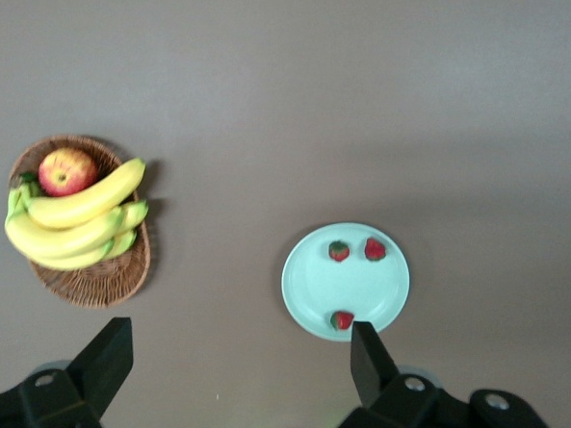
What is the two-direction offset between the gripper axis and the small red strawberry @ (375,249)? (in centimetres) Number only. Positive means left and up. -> (-17.7, -4.7)
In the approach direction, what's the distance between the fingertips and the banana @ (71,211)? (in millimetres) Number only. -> 352
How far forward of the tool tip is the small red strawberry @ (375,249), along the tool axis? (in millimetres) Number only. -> 404
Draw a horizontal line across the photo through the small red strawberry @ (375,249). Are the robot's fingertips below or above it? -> below
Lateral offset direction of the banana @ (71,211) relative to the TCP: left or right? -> left
